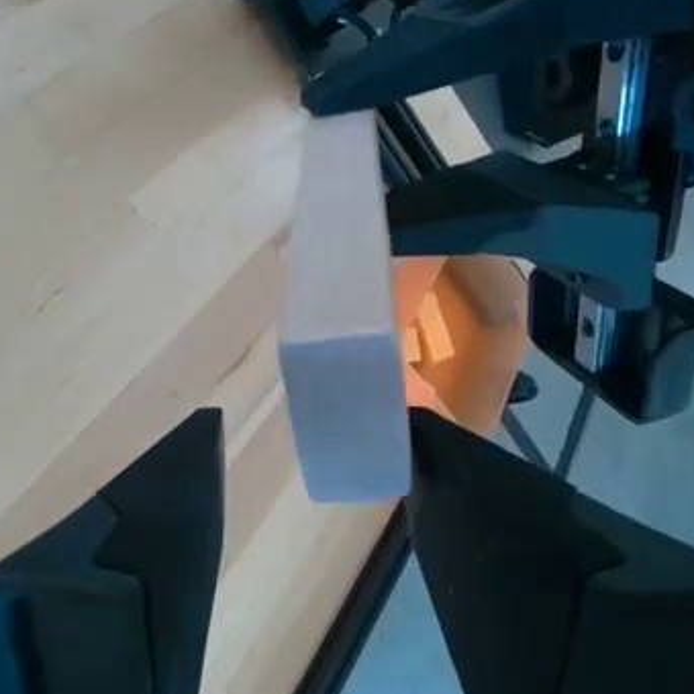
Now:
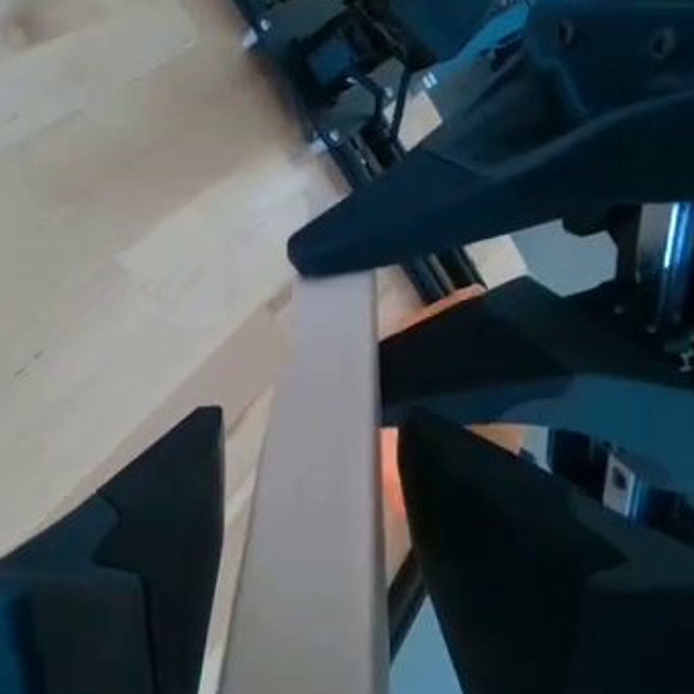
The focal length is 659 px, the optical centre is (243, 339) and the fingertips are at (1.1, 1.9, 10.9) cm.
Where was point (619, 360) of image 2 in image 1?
[580, 195]
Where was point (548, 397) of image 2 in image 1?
[521, 228]
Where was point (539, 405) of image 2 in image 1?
[514, 236]
